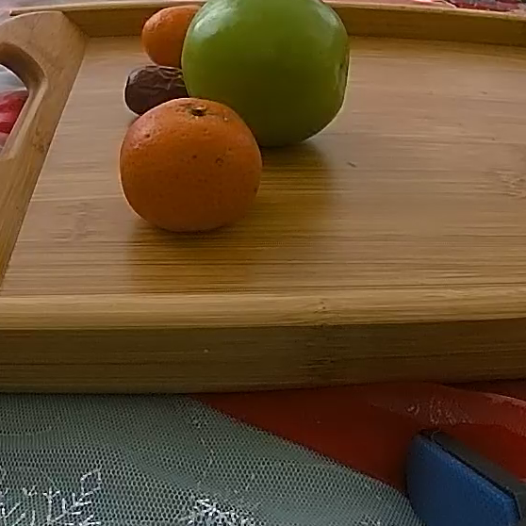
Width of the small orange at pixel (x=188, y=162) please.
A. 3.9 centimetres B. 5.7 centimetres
A
